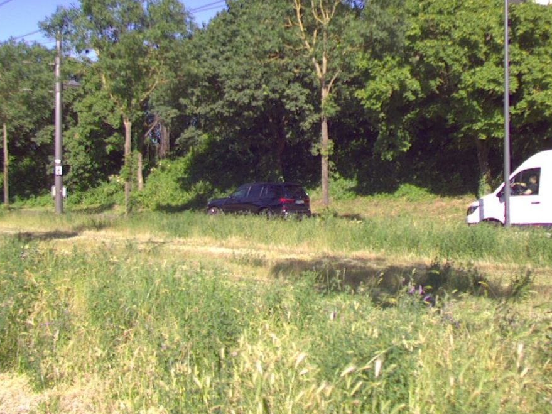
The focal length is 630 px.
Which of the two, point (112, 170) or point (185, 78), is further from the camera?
point (112, 170)

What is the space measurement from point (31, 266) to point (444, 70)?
25.6 meters

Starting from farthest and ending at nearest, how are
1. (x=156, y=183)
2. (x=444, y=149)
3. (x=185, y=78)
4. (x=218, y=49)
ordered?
(x=156, y=183) → (x=444, y=149) → (x=218, y=49) → (x=185, y=78)

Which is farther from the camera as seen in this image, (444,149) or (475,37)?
(444,149)

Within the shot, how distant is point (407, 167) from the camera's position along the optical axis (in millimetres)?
33324

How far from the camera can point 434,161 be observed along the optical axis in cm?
3384

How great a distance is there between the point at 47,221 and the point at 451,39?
1687 centimetres

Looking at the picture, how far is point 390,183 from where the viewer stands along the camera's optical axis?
32948mm

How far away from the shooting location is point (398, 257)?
11352 millimetres

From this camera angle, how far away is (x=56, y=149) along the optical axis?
153 feet

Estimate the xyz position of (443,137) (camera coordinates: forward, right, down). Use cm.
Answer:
(3481, 940, -380)

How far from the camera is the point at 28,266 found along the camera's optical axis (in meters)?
8.16

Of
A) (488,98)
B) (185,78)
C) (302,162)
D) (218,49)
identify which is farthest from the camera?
(302,162)

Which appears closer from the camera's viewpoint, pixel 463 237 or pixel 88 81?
pixel 463 237

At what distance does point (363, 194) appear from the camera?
33.0 meters

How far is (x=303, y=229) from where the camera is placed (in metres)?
14.7

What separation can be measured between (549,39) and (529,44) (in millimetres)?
5323

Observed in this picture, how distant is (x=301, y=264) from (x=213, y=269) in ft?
4.59

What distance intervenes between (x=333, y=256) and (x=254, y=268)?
6.92 feet

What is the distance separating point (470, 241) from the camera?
1104 centimetres

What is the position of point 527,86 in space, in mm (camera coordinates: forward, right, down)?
(28782, 11730, -5451)

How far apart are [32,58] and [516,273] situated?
28.6m

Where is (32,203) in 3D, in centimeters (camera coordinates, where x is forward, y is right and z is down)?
(5102, -1971, -29)
